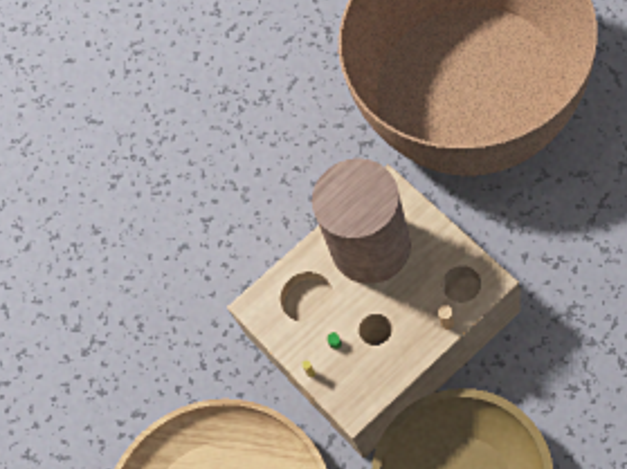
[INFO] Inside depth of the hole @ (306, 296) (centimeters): 1.1
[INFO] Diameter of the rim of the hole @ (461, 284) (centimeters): 2.2
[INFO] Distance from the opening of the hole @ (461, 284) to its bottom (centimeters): 1.3
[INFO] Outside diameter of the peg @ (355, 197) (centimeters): 4.6
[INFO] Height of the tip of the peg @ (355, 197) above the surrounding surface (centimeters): 6.5
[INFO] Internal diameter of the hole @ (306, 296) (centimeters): 3.1
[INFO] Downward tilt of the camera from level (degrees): 64
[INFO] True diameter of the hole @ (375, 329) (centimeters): 1.9
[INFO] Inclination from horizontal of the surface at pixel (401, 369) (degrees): 0
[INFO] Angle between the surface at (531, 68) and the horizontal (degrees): 0
